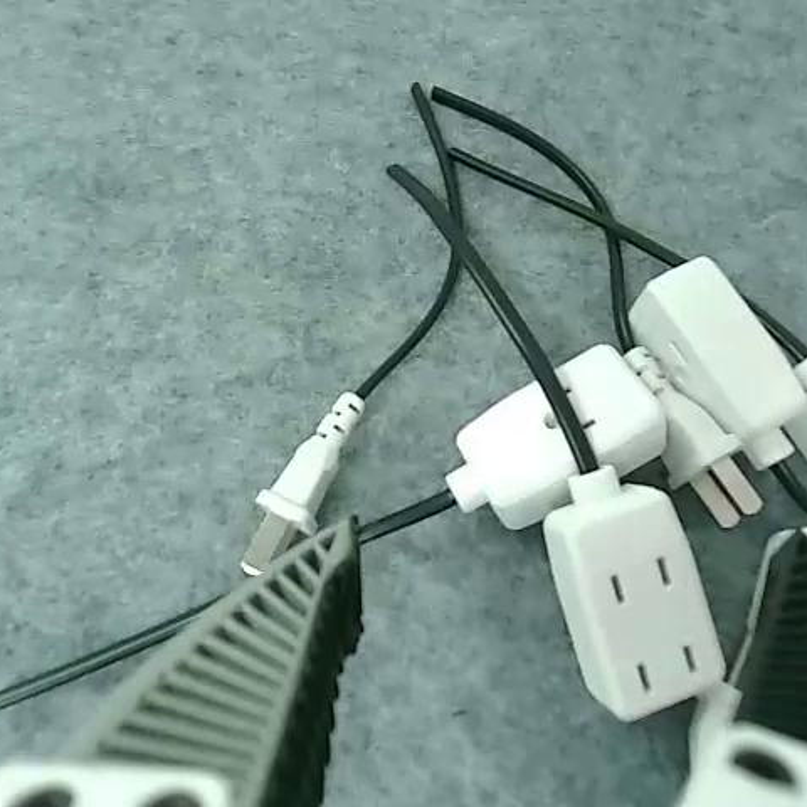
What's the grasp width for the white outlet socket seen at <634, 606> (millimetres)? ~30 mm.
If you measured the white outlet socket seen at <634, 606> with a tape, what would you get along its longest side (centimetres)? ~4.4 cm.
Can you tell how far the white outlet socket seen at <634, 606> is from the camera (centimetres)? ~15.8 cm.
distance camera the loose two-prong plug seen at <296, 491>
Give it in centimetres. ~18.0 cm.
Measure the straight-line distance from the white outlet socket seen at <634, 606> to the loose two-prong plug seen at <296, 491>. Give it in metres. ~0.081 m.
